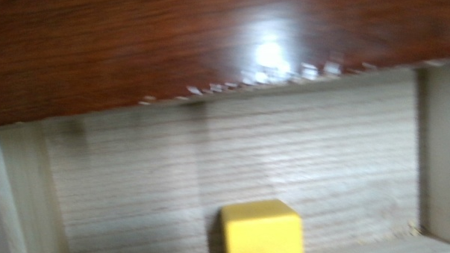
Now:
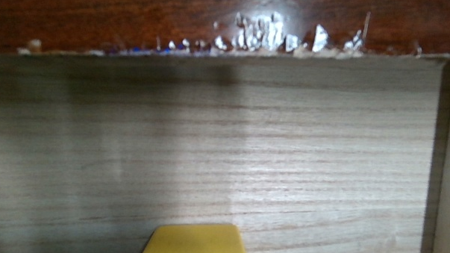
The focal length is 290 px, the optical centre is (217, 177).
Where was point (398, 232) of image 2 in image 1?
[397, 195]
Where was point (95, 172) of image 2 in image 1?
[159, 174]
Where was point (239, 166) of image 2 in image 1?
[264, 158]
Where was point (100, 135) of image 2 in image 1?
[161, 147]
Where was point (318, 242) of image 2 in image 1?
[333, 210]
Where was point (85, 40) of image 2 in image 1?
[175, 92]
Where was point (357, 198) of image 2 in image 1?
[359, 172]
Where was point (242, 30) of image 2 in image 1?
[262, 73]
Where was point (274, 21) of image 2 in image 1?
[280, 65]
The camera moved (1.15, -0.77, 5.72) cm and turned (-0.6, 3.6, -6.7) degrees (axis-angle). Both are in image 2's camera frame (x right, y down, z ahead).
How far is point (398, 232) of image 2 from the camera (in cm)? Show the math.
In image 1: (397, 195)
Lens distortion: small
Without the rotation = (397, 195) rotated by (0.6, -3.6, 6.7) degrees = (370, 210)
Shift in x = 370 - 398 = -28 px
Pixels from centre = 370 - 217 = 153 px
Depth = (focal length * move right - pixels from centre * move ahead) / shift = (290 * 1.15 - 153 * 5.72) / (-28) = (333.5 - 875.16) / (-28) = -541.66 / (-28) = 19.3 cm
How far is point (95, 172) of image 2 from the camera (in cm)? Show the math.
In image 1: (159, 174)
Lens distortion: small
Without the rotation = (159, 174) rotated by (0.6, -3.6, 6.7) degrees = (141, 163)
Shift in x = 141 - 95 = 46 px
Pixels from centre = 141 - 217 = -76 px
Depth = (focal length * move right - pixels from centre * move ahead) / shift = (290 * 1.15 - (-76) * 5.72) / 46 = (333.5 - (-434.72)) / 46 = 768.22 / 46 = 16.7 cm
